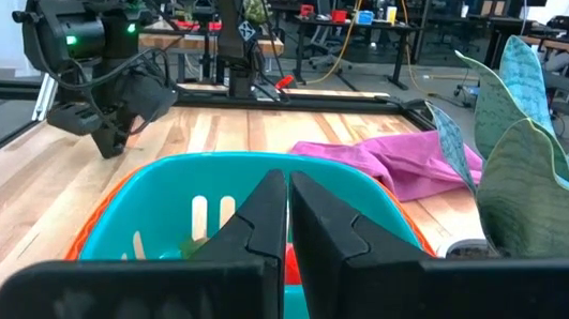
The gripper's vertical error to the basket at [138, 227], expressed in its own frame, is 5 inches down.
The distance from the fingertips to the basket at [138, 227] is 9 inches.
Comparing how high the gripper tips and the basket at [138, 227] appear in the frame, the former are higher.
